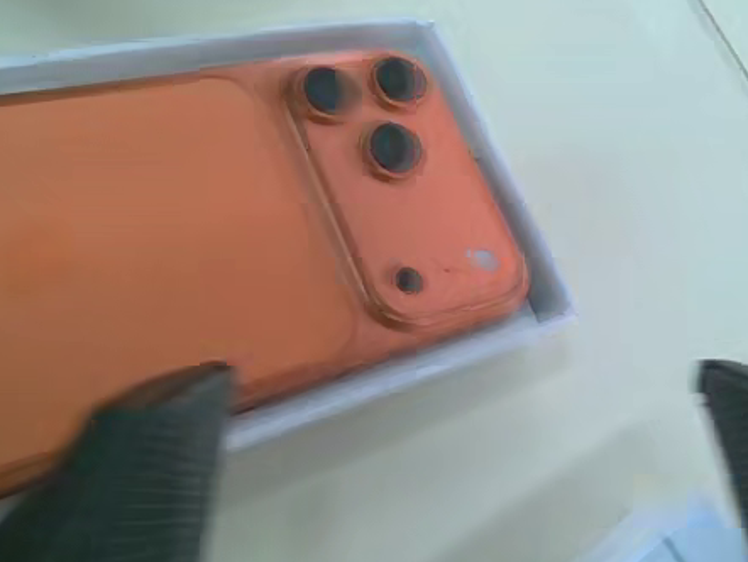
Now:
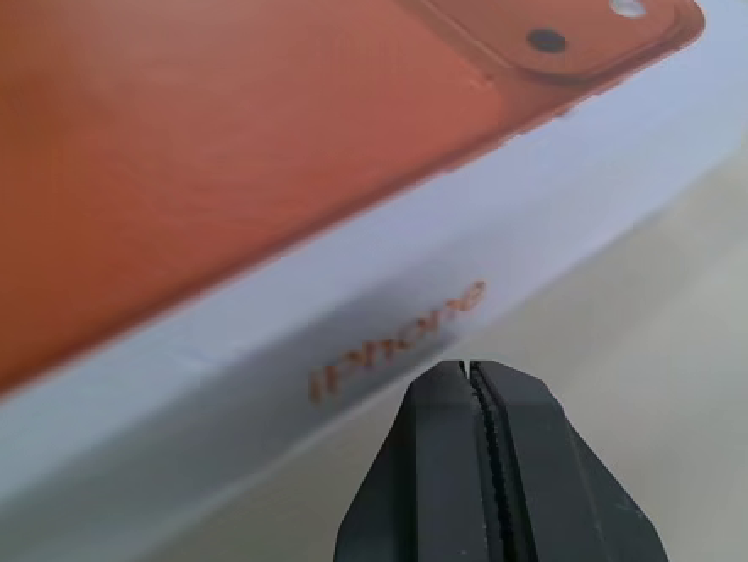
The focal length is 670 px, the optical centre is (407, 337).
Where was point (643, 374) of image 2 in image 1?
[429, 536]
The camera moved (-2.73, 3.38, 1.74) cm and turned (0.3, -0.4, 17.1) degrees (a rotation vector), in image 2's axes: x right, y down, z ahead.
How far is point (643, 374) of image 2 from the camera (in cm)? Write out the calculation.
In image 1: (429, 536)
Lens distortion: small
Without the rotation = (429, 536) rotated by (-0.3, 0.4, -17.1) degrees = (492, 524)
Disparity in x = 492 - 643 = -151 px
Pixels from centre = 492 - 407 = 85 px
Depth = (focal length * move right - pixels from centre * move ahead) / disparity = (670 * (-2.73) - 85 * 1.74) / (-151) = (-1829.1 - 147.9) / (-151) = -1977 / (-151) = 13.1 cm
